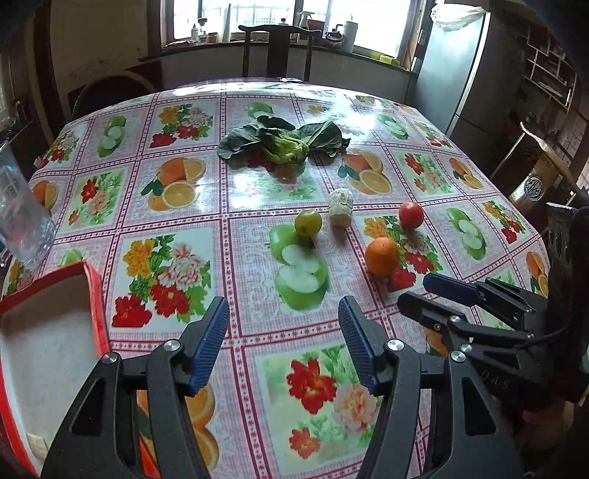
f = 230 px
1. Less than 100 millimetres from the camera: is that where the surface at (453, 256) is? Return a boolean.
false
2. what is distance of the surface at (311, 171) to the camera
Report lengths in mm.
276
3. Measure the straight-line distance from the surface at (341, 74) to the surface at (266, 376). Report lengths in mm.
1612
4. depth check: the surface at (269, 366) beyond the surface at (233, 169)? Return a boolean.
false
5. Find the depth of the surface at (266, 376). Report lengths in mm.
141
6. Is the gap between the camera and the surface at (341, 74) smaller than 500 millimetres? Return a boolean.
false
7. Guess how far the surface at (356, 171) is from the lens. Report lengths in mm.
287
